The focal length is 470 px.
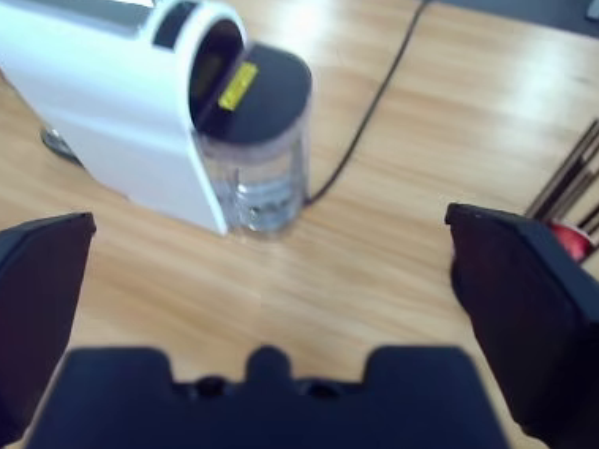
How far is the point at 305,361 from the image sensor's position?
0.434m

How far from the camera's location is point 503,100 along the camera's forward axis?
0.568m

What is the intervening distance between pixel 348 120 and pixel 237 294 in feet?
0.811

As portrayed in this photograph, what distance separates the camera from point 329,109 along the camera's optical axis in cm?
57.4

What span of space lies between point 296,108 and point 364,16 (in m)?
0.355

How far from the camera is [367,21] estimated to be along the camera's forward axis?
640mm

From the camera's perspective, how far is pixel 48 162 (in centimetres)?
55.6

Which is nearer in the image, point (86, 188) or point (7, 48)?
point (7, 48)

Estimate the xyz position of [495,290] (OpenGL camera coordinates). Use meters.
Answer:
(0.041, -0.014, -0.101)

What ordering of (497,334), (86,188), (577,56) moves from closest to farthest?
1. (497,334)
2. (86,188)
3. (577,56)

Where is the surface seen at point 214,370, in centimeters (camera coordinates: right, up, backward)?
(-8.0, -13.7, -43.2)

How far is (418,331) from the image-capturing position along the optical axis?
44.4cm

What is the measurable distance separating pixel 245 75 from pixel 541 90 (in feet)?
1.253

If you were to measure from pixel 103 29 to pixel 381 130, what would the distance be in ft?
1.065

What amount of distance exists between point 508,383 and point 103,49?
34.5 centimetres

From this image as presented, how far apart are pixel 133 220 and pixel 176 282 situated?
3.70 inches

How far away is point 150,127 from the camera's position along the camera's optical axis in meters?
0.367

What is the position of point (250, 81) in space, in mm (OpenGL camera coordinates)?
(-39, 113, -374)

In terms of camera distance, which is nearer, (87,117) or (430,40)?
(87,117)

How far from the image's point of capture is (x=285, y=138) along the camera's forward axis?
35.6 centimetres

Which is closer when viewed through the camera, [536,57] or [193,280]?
[193,280]

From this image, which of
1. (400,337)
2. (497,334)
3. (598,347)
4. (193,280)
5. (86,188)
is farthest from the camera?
(86,188)

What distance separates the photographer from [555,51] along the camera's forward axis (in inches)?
23.62
